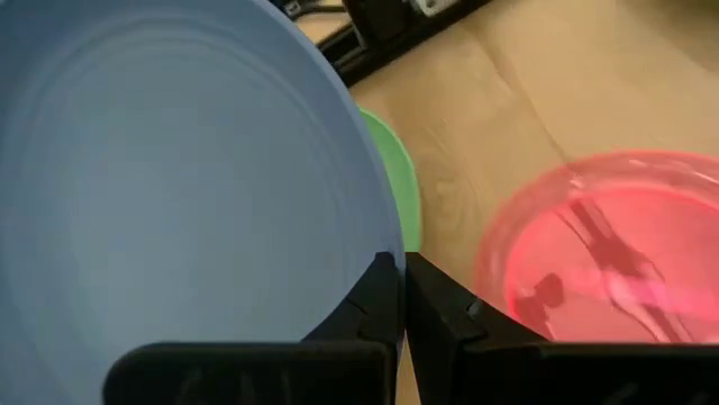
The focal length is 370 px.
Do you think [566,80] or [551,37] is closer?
[566,80]

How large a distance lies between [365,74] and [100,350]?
30.4cm

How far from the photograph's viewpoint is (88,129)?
138 millimetres

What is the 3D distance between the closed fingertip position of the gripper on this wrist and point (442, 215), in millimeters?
157

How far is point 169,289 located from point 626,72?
296 mm

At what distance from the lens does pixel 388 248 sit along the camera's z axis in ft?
0.346

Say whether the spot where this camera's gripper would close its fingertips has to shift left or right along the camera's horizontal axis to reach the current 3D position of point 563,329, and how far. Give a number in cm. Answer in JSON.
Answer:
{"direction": "right", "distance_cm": 9.8}

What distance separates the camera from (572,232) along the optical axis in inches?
8.30

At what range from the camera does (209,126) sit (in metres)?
0.128

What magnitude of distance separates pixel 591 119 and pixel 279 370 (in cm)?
26.6

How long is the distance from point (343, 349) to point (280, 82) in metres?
0.099

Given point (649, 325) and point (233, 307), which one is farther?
point (649, 325)

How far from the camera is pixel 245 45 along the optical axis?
11.5 cm

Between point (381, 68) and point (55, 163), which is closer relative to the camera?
point (55, 163)

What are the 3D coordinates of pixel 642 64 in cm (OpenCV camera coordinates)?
(18.4, -9.3, 23.6)

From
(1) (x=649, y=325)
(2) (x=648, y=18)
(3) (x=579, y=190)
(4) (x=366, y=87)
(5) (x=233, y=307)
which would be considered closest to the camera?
(5) (x=233, y=307)

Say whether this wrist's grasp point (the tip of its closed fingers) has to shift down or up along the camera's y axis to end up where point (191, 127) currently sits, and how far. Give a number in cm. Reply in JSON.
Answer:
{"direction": "up", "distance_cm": 4.7}

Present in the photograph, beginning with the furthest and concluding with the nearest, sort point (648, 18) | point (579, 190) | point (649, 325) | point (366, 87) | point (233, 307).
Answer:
point (366, 87) > point (648, 18) > point (579, 190) > point (649, 325) > point (233, 307)

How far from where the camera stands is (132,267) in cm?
14.6

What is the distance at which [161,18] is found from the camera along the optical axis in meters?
0.120

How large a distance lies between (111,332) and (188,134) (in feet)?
0.296

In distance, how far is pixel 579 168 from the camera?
224 millimetres

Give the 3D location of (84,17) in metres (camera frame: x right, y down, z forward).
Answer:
(-0.096, -0.066, 0.126)

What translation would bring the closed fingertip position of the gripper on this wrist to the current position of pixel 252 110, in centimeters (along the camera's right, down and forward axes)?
(-4.7, -5.1, 1.3)

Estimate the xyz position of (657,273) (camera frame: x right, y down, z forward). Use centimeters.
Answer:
(15.2, 3.4, 18.4)

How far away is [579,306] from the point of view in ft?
0.638

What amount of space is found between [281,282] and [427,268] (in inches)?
2.40
